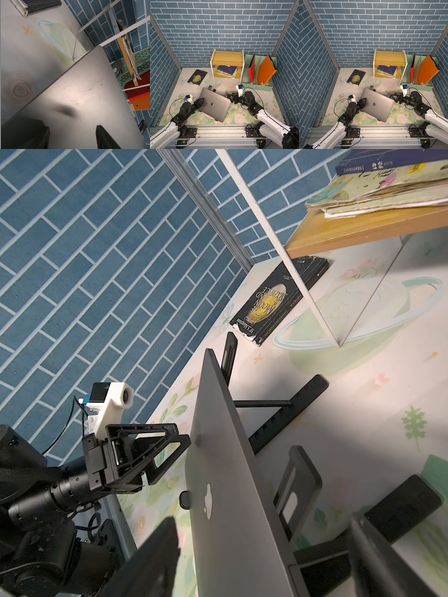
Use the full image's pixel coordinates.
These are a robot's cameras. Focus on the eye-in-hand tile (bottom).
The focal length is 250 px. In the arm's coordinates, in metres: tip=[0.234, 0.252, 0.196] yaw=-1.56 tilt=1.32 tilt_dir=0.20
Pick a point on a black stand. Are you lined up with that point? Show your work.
Black stand: pixel (281, 415)
Spot straight below the gripper: (395, 596)
Offset right in the image ~ -0.088 m
Offset up in the image ~ 0.204 m
Image right, in the arm's axes = (cos(yaw), sin(yaw)) = (cos(-1.56), sin(-1.56)) = (0.011, -1.000)
Image up, in the arm's axes = (-sin(yaw), cos(yaw)) = (1.000, 0.011)
Move = offset right * image right + offset up * image up = -0.088 * (0.011, -1.000) + 0.204 * (1.000, 0.011) = (0.203, 0.090) m
Target = tip + move = (0.234, 0.252) + (0.203, 0.090) = (0.437, 0.342) m
Distance to move = sqrt(0.203**2 + 0.090**2) = 0.222 m
Lined up (within 0.02 m)? 0.222 >= 0.02, so no
